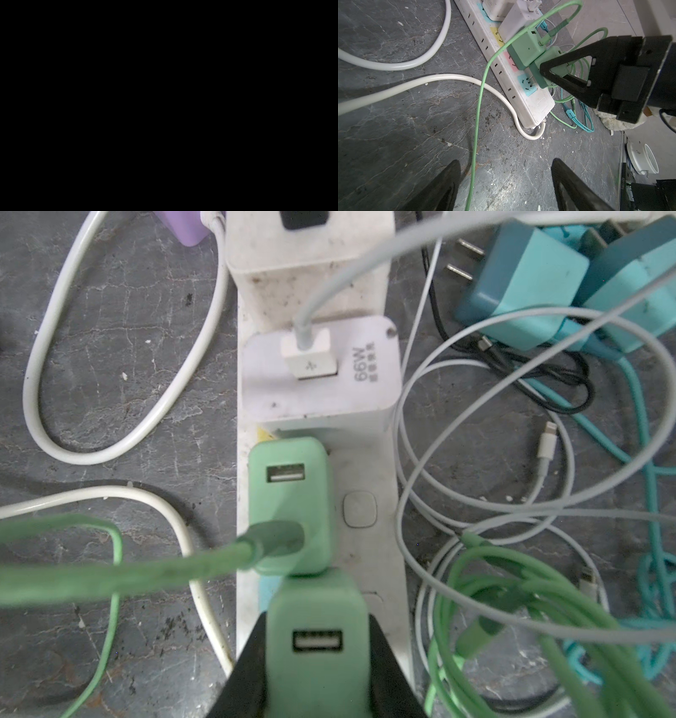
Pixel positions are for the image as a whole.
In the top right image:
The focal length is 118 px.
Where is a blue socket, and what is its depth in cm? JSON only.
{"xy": [527, 85], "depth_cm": 19.4}
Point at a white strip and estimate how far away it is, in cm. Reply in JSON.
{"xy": [530, 102], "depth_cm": 18.6}
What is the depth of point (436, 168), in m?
0.116
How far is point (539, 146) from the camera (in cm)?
20.7
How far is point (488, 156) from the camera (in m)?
0.151
